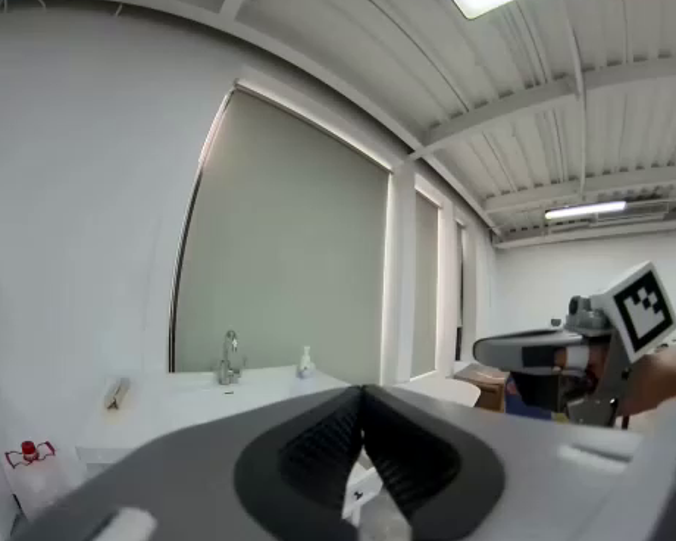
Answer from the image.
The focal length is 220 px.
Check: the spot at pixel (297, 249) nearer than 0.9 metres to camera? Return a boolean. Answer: false
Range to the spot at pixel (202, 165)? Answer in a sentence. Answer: In this image, the depth of the spot at pixel (202, 165) is roughly 1.03 metres.
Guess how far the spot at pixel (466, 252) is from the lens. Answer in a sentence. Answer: The spot at pixel (466, 252) is at a depth of 2.99 metres.
